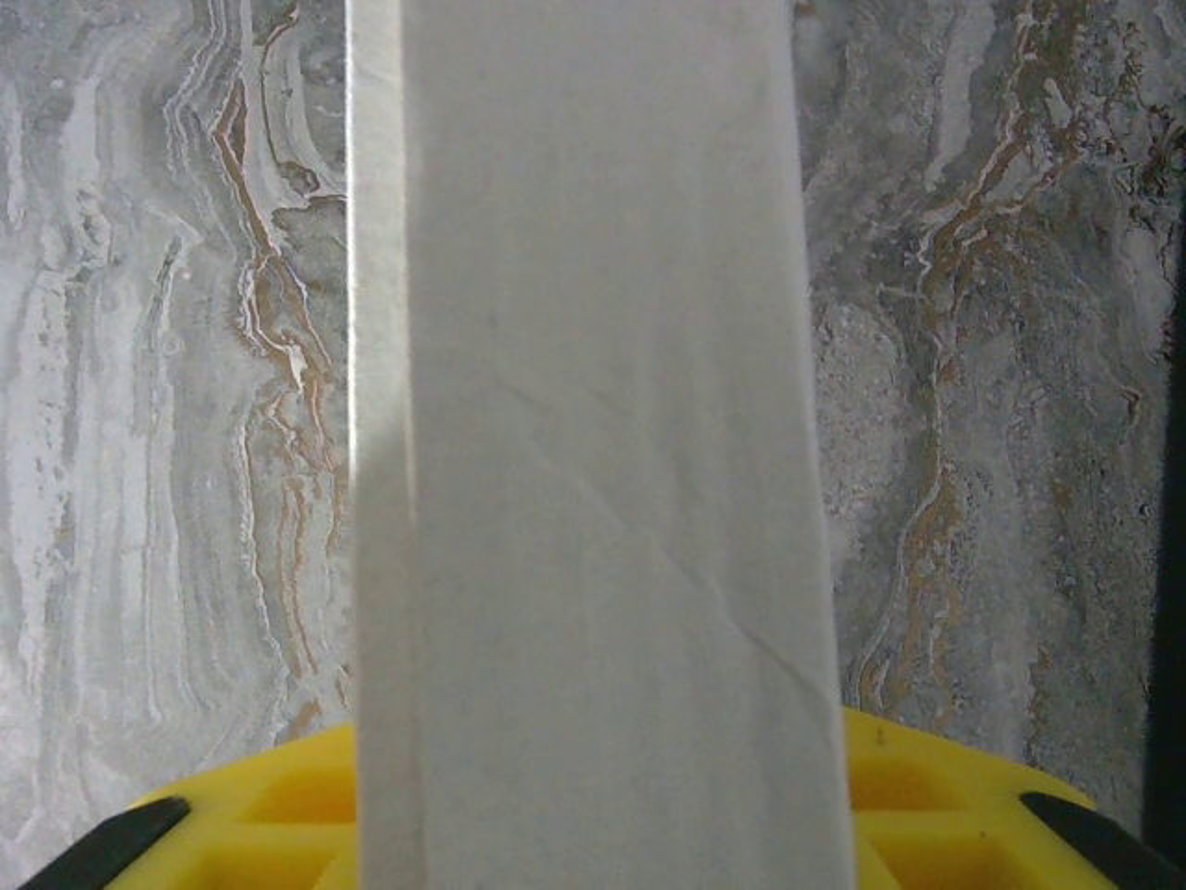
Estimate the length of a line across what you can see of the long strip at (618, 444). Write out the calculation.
Physical size ≈ 3.6 cm
Opposite edges: (354, 450), (814, 440)
Size in pixels = sqrt((814 - 354)^2 + (450 - 440)^2) = 460 px
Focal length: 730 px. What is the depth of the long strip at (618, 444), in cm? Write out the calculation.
Distance from the camera = focal length * physical size / size in pixels = 730 * 3.6 / 460 = 5.7 cm
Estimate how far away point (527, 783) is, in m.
0.051
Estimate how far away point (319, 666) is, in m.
0.161
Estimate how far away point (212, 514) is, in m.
0.161
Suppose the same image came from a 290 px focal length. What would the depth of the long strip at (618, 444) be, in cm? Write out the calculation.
Distance from the camera = focal length * physical size / size in pixels = 290 * 3.6 / 460 = 2.3 cm
